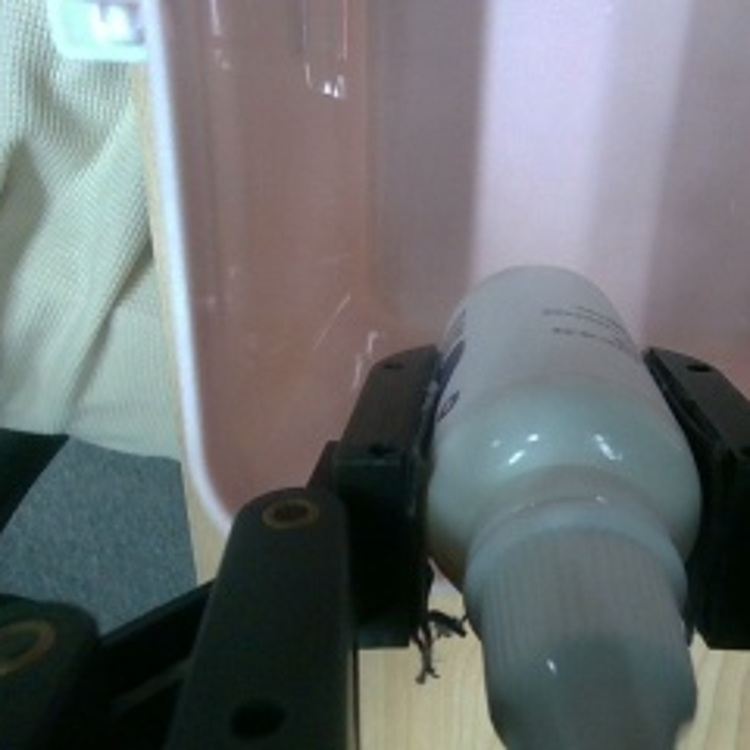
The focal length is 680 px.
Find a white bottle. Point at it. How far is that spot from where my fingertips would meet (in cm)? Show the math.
Where the fingertips would meet: at (524, 426), depth ≈ 11.2 cm
White bottle: at (567, 492), depth ≈ 7.3 cm
Forward = object depth − fingertip depth = 7.3 − 11.2 = -3.9 cm
Right of the fingertips ≈ 0.1 cm
Down from the fingertips ≈ 0.4 cm
Straight-line distance = √(forward² + right² + down²) = √((-3.9)² + 0.1² + 0.4²) = 3.9 cm
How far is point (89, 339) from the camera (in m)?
0.279
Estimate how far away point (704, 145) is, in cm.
20.8
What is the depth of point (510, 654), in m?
0.064
